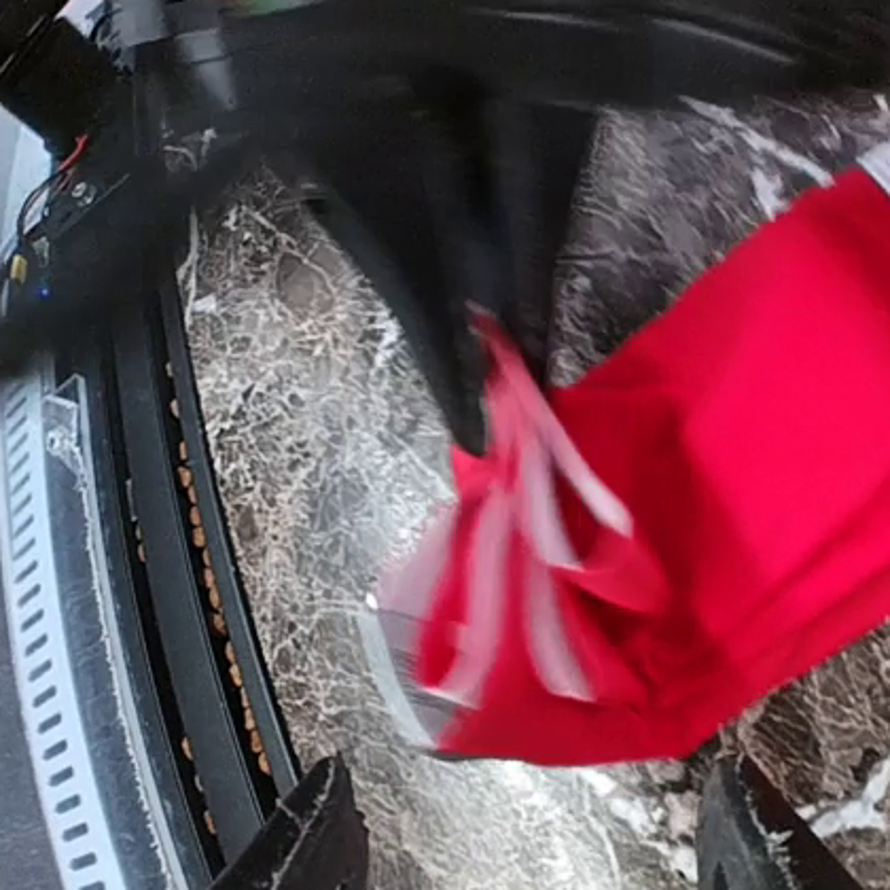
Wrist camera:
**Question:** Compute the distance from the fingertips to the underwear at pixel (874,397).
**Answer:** 10.8 cm, roughly.

